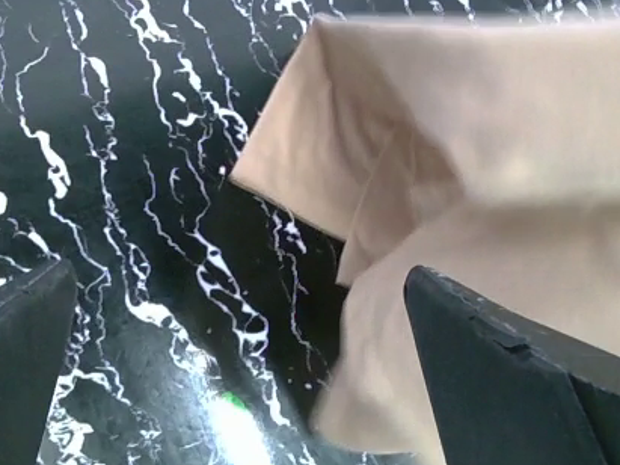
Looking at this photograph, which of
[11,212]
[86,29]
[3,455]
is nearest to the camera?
[3,455]

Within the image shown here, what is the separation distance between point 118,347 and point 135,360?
0.047 feet

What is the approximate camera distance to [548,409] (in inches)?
3.54

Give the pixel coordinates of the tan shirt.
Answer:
(518, 168)

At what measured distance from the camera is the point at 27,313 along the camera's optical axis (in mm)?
110

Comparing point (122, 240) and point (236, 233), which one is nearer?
point (122, 240)

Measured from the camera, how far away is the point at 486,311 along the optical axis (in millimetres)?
116

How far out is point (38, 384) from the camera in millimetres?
118

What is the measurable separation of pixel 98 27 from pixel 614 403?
1.483 ft

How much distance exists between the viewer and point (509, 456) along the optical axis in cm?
10.2

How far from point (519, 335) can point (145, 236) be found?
13.87 inches

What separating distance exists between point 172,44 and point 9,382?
0.403 metres

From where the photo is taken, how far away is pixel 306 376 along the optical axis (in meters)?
0.446

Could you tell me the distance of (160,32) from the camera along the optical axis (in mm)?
457

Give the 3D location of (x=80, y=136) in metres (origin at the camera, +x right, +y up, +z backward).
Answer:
(-0.169, 0.071, -0.416)

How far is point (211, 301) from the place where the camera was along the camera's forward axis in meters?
0.429

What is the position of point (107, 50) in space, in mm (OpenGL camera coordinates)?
(-157, 141, -437)
